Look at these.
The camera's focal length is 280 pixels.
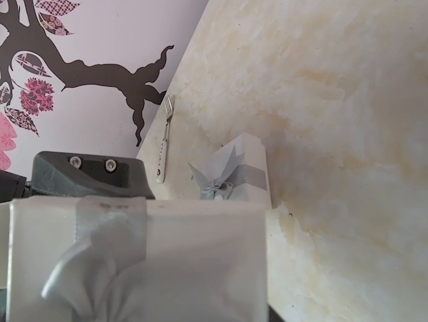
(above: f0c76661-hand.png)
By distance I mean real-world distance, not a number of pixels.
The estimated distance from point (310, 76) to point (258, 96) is 6.8 centimeters.
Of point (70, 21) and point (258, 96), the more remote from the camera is point (70, 21).
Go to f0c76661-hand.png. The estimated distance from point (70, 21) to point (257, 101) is 45.2 centimeters.
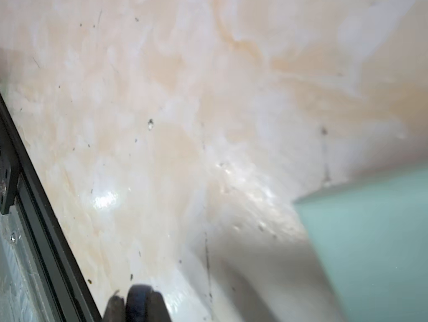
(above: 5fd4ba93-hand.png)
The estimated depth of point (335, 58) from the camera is 8.7 centimeters.
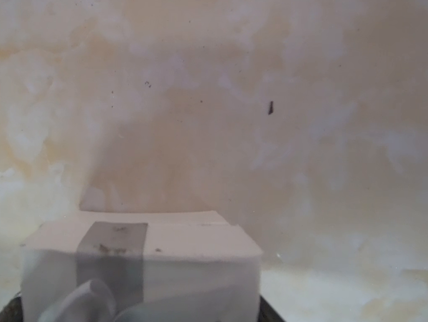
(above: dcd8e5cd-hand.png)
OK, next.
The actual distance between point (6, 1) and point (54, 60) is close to 4.2 centimeters.
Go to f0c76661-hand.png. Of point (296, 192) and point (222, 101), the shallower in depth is point (296, 192).
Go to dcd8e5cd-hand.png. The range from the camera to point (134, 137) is 13.9 centimeters.
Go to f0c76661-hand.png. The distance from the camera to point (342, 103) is 28.2 centimeters.
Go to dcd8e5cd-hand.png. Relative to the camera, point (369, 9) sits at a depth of 14.9 centimeters.
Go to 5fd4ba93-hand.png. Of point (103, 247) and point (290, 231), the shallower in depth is point (290, 231).
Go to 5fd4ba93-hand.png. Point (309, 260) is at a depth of 9.5 centimeters.
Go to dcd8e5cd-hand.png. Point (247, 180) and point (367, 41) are 7.9 centimeters apart.
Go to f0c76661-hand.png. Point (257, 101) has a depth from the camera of 37.3 centimeters.
